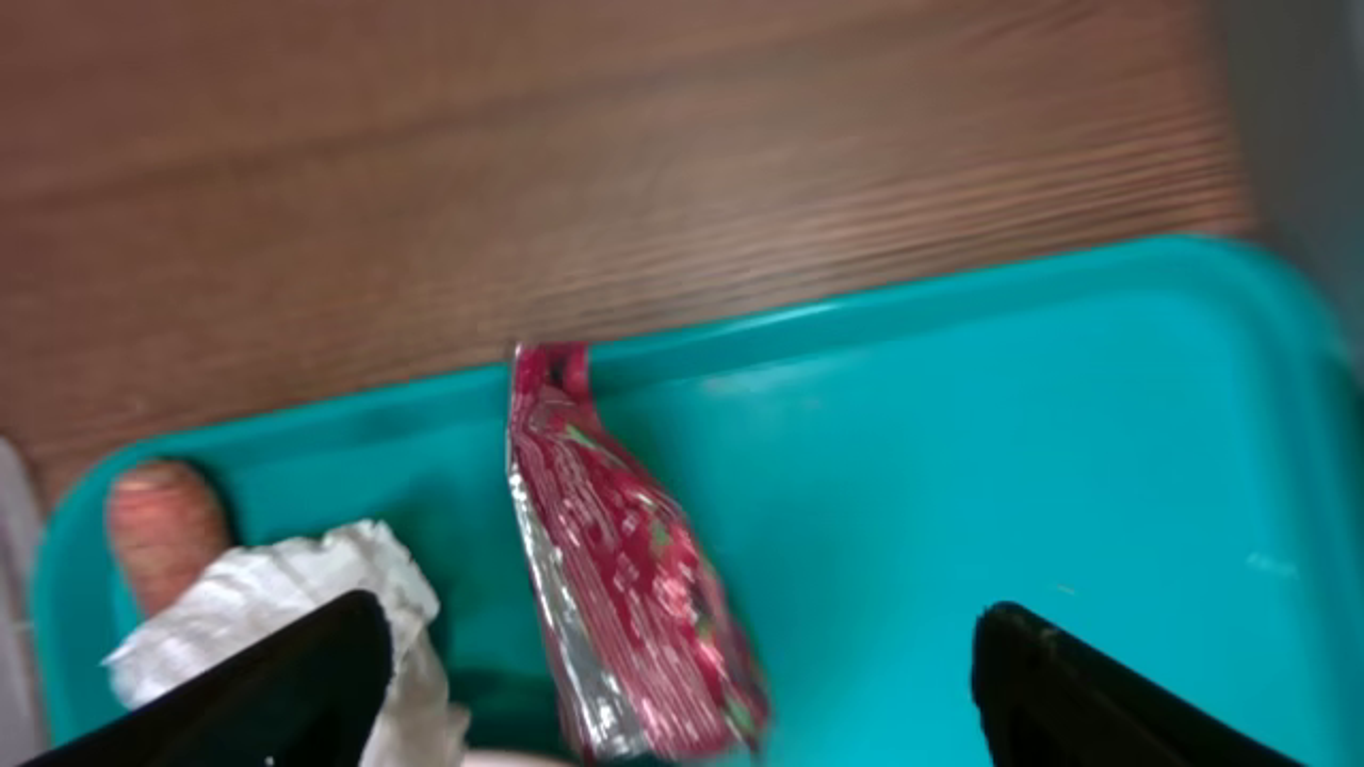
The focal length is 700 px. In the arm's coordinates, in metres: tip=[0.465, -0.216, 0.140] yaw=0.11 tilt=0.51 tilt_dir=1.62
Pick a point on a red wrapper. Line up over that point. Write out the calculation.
Red wrapper: pixel (651, 661)
Where the gripper would land: (667, 528)
Error right in the image ~ -0.004 m
Error up in the image ~ -0.038 m
Image right, in the arm's axes = (cos(yaw), sin(yaw)) = (cos(0.11), sin(0.11)) = (0.994, 0.110)
Image up, in the arm's axes = (-sin(yaw), cos(yaw)) = (-0.110, 0.994)
Move = error right * image right + error up * image up = -0.004 * (0.994, 0.110) + (-0.038) * (-0.110, 0.994) = (0.000, -0.038) m
Target = tip + move = (0.465, -0.216) + (0.000, -0.038) = (0.465, -0.254) m
Length of the move = sqrt(0.000**2 + (-0.038)**2) = 0.038 m
Lined up before moving (within 0.02 m)? 0.038 >= 0.02, so no
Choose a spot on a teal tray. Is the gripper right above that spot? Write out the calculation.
Teal tray: pixel (1049, 433)
Where the gripper would land: (667, 528)
Error right in the image ~ 0.129 m
Error up in the image ~ 0.026 m
Image right, in the arm's axes = (cos(yaw), sin(yaw)) = (cos(0.11), sin(0.11)) = (0.994, 0.110)
Image up, in the arm's axes = (-sin(yaw), cos(yaw)) = (-0.110, 0.994)
Move = error right * image right + error up * image up = 0.129 * (0.994, 0.110) + 0.026 * (-0.110, 0.994) = (0.125, 0.040) m
Target = tip + move = (0.465, -0.216) + (0.125, 0.040) = (0.590, -0.176) m
Length of the move = sqrt(0.125**2 + 0.040**2) = 0.131 m
Lined up (within 0.02 m)? 0.131 >= 0.02, so no
